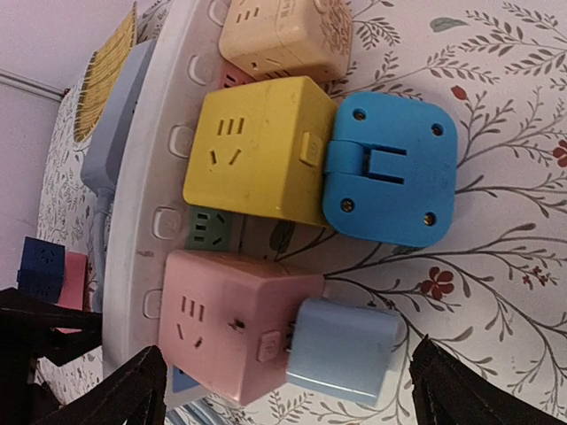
The distance between the camera and the socket seen at (146, 177) comes out to 5.1 inches.
The pale blue plug seen at (341, 350) is at a depth of 4.4 inches.
Of the point at (513, 206) and the point at (190, 62), the one in front from the camera's view is the point at (513, 206).
In the real scene, the pale blue plug seen at (341, 350) and the point at (525, 183) are separated by 4.4 inches, point to point.
From the viewpoint of this photo, the point at (81, 99) is 14.6 inches away.
Checking the point at (544, 187) against the point at (244, 50), the one with less depth is the point at (544, 187).
The actual distance between the socket seen at (146, 177) and the point at (244, 50) is close to 3.3 inches.
